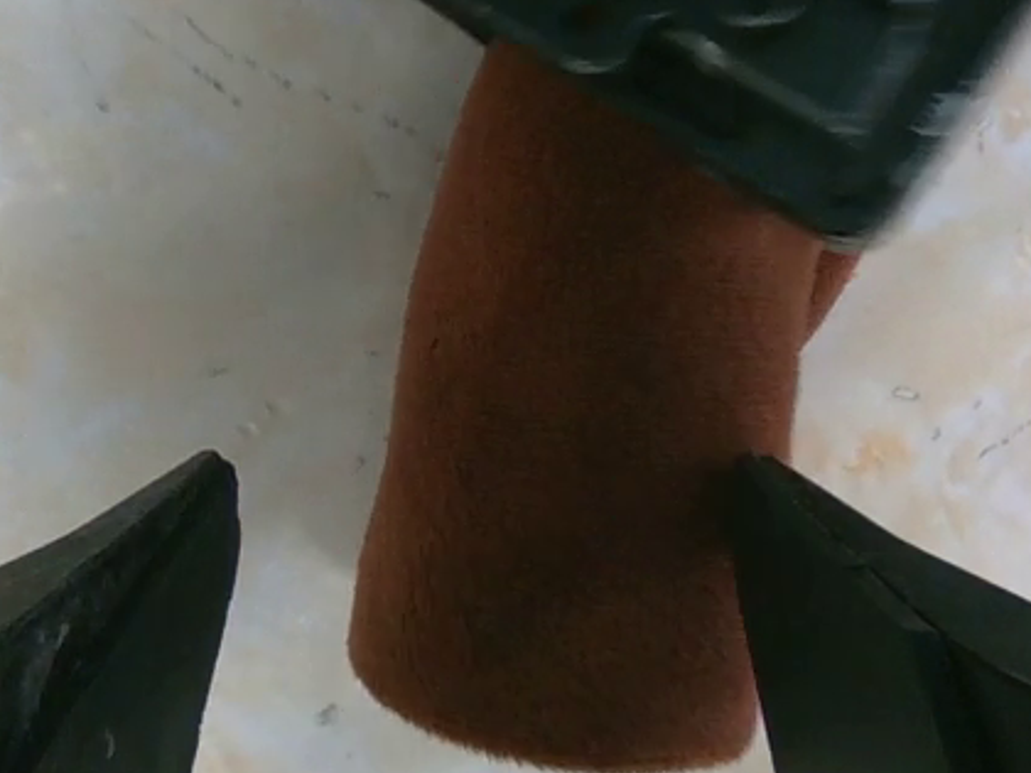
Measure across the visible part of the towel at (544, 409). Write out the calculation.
Actual size ≈ 5.3 cm
Opposite edges: (398, 379), (751, 453)
Size in the image = sqrt((751 - 398)^2 + (453 - 379)^2) = 361 px
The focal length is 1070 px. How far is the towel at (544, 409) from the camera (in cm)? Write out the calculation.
Distance = focal length * actual size / size in the image = 1070 * 5.3 / 361 = 15.7 cm
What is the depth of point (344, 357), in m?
0.19
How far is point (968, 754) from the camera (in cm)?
7.5
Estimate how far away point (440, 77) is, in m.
0.19
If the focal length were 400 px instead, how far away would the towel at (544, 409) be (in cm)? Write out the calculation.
Distance = focal length * actual size / size in the image = 400 * 5.3 / 361 = 5.9 cm
